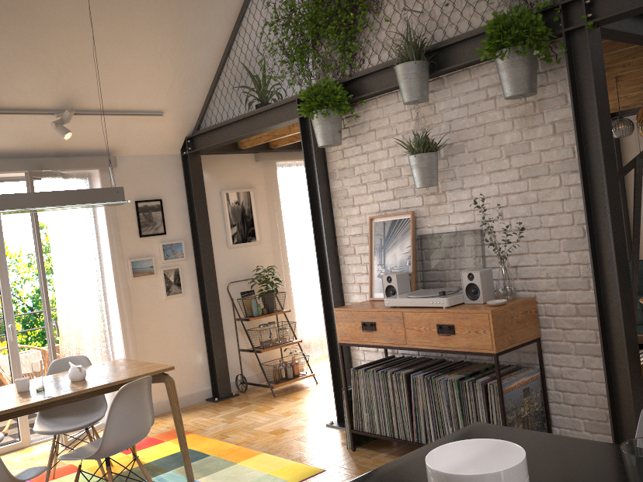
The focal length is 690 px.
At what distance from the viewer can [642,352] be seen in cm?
620

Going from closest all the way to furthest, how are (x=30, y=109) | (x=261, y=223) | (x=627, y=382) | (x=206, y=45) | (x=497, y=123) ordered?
(x=627, y=382), (x=497, y=123), (x=30, y=109), (x=206, y=45), (x=261, y=223)

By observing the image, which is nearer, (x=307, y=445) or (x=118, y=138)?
(x=307, y=445)

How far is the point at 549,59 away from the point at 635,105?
457 centimetres

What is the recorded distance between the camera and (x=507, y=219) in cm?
400

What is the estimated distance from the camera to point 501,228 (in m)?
4.04

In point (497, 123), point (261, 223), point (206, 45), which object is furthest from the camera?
point (261, 223)

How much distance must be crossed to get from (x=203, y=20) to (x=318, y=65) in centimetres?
115

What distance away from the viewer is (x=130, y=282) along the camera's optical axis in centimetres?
622

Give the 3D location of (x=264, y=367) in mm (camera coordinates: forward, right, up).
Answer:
(7089, -584, -1297)

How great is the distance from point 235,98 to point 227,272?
1701mm

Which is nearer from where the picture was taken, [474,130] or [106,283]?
[474,130]

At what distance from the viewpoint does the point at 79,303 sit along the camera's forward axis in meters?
5.79

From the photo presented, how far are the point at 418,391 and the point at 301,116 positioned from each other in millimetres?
2247

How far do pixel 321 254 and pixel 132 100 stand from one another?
213 cm

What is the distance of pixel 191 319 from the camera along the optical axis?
6590 millimetres

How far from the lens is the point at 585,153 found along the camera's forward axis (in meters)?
3.54

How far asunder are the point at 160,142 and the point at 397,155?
106 inches

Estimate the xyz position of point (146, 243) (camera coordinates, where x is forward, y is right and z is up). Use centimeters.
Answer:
(635, -160, -2)

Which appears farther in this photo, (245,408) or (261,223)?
(261,223)

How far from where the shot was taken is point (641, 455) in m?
1.24

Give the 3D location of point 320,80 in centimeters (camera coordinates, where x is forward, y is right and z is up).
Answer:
(499, -1, 117)

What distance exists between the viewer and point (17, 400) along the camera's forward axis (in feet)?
13.0
